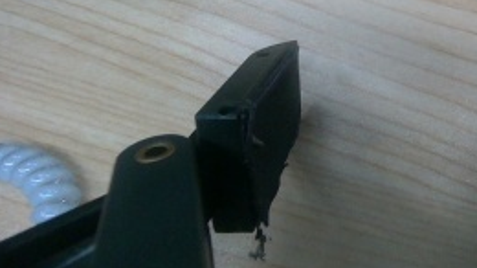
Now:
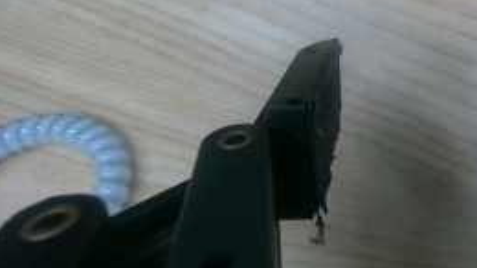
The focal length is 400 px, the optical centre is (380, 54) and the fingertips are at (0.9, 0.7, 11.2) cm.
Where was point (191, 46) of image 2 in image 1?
[163, 61]
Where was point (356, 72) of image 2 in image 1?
[353, 81]
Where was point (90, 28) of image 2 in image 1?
[50, 45]
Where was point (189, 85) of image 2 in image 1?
[158, 105]
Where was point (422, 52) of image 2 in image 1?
[431, 55]
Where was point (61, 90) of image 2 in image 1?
[9, 117]
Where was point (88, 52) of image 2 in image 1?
[45, 72]
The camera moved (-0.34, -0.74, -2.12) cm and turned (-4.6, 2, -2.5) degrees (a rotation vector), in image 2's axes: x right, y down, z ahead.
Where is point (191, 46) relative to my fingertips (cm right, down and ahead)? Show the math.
In image 1: (163, 61)
Lens distortion: small
Corrected for the turn = (163, 61) rotated by (4.6, -2, 2.5) degrees = (145, 19)
Disparity in x = 145 - 191 = -46 px
Pixels from centre = 145 - 380 = -235 px
Depth = (focal length · move right - pixels from centre · move ahead) / disparity = (400 · (-0.34) - (-235) · (-2.12)) / (-46) = (-136 - 498.2) / (-46) = -634.2 / (-46) = 13.8 cm
Right of the camera = (x - centre x) · depth / focal length = (191 - 380) · 13.8 / 400 = -6.5 cm
Down from the camera = (y - centre y) · depth / focal length = (46 - 54) · 13.8 / 400 = -0.3 cm
Offset = (right, down, depth) - fingertips = (-6.5, -0.3, 13.8) - (0.9, 0.7, 11.2) = (-7.4, -1.0, 2.6) cm
Would the fingertips close on that exact spot? no
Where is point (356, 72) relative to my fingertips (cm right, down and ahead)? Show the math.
In image 1: (353, 81)
Lens distortion: small
Corrected for the turn = (353, 81) rotated by (4.6, -2, 2.5) degrees = (339, 47)
Disparity in y = 47 - 72 = -25 px
Pixels from centre = 47 - 54 = -7 px
Depth = (focal length · move down - pixels from centre · move ahead) / disparity = (400 · (-0.74) - (-7) · (-2.12)) / (-25) = (-296 - 14.84) / (-25) = -310.84 / (-25) = 12.4 cm
Right of the camera = (x - centre x) · depth / focal length = (356 - 380) · 12.4 / 400 = -0.7 cm
Down from the camera = (y - centre y) · depth / focal length = (72 - 54) · 12.4 / 400 = 0.6 cm
Offset = (right, down, depth) - fingertips = (-0.7, 0.6, 12.4) - (0.9, 0.7, 11.2) = (-1.6, -0.1, 1.2) cm
Would the fingertips close on that exact spot? maybe
